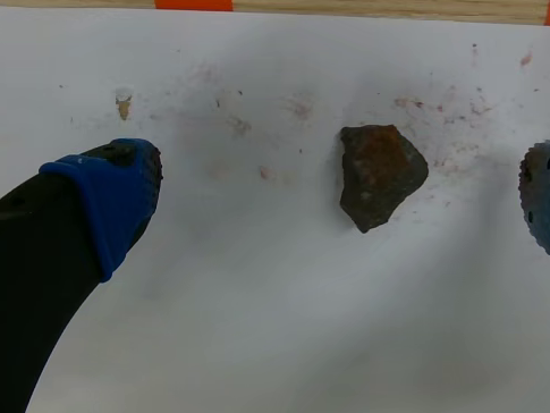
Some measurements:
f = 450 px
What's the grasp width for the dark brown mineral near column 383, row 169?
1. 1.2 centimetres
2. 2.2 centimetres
2. 2.2 centimetres
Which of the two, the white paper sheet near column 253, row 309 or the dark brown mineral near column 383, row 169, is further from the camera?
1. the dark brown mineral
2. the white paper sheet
2. the white paper sheet
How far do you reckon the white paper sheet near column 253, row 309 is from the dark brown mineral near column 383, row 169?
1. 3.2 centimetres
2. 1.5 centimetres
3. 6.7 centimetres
3. 6.7 centimetres
